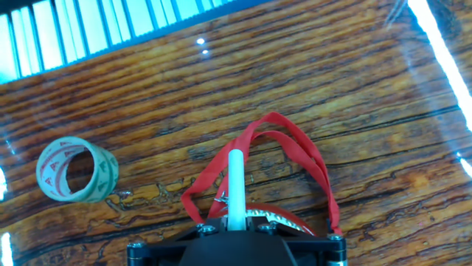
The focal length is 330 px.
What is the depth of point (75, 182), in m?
0.505
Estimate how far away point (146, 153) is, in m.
0.504
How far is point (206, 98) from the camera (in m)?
0.515
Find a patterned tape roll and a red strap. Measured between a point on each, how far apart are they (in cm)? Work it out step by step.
Patterned tape roll: pixel (66, 147), depth ≈ 47.9 cm
Red strap: pixel (302, 151), depth ≈ 46.7 cm
Offset across the image ≈ 33.6 cm
Depth offset = 47.9 - 46.7 = 1.2 cm
Total distance = √(offset across the image² + depth offset²) = √(33.6² + 1.2²) = 33.6 cm
